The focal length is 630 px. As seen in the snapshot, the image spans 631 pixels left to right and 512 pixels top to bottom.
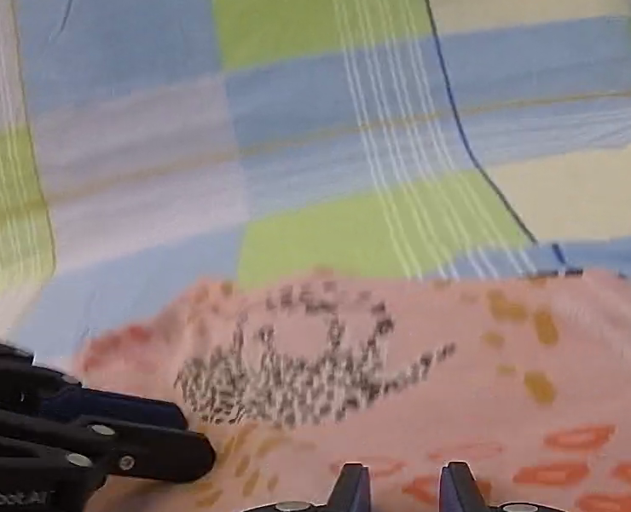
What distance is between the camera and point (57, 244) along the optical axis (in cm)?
53.8

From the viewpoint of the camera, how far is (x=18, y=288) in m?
0.519

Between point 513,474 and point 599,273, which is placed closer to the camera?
point 513,474

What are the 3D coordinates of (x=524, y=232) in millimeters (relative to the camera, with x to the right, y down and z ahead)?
(121, -15, 357)

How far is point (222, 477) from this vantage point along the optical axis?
205 millimetres

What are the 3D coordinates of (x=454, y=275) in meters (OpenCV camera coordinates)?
(0.073, 0.010, 0.329)

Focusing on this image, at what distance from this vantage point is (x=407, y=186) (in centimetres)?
46.8

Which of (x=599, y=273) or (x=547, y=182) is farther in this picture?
(x=547, y=182)

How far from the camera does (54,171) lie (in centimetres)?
53.2

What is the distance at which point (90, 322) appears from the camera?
0.401m

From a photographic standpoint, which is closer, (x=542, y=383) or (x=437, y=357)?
(x=542, y=383)

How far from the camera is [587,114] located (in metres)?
0.489

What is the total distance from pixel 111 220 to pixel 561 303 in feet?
1.360

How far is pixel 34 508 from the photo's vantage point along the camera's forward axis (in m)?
0.149

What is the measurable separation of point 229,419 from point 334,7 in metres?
0.404

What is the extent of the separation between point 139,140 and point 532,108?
1.094 feet

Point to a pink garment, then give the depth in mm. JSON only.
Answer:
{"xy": [572, 372], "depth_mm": 194}
